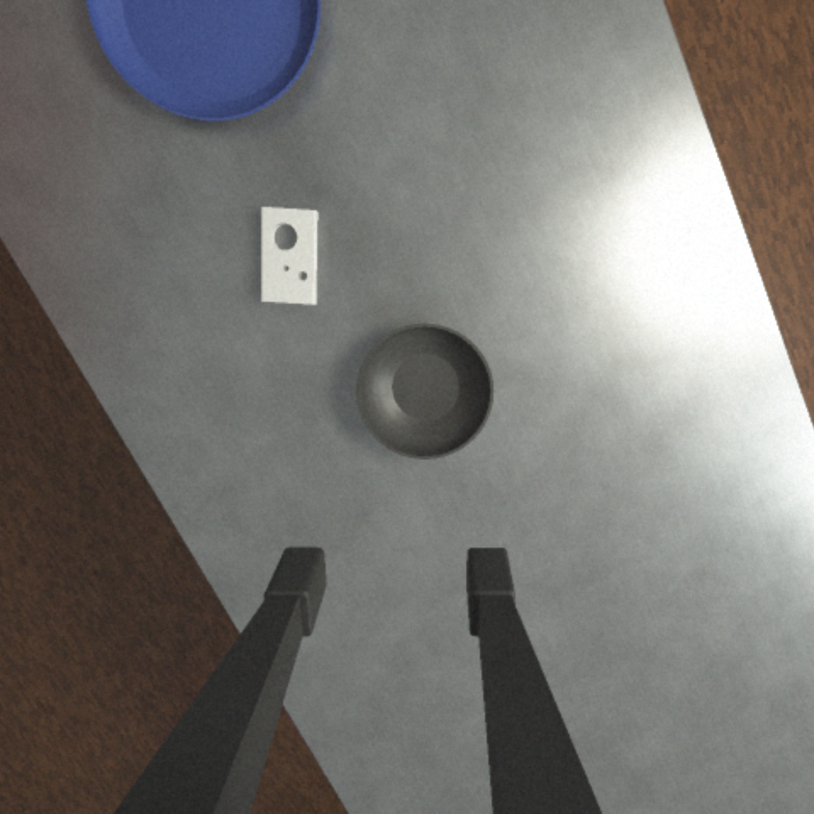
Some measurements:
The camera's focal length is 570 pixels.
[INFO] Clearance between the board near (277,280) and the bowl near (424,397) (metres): 0.06
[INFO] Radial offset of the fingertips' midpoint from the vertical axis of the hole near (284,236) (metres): 0.16
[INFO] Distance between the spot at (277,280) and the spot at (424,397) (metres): 0.16
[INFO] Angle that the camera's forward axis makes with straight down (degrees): 11
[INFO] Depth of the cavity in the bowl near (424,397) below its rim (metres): 0.03
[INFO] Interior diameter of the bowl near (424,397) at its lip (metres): 0.11
